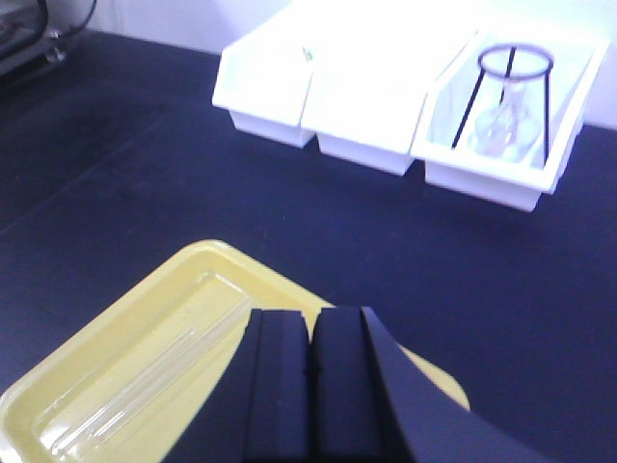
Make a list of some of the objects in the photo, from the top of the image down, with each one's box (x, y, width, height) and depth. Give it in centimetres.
1. white plastic bin: [302, 1, 174, 175]; 71.6 cm
2. white plastic bin: [212, 7, 102, 141]; 74.1 cm
3. white plastic bin: [411, 24, 197, 187]; 61.2 cm
4. clear glass flask: [471, 80, 71, 83]; 60.4 cm
5. yellow plastic tray: [0, 240, 469, 223]; 44.5 cm
6. clear plastic stick: [50, 299, 201, 161]; 47.3 cm

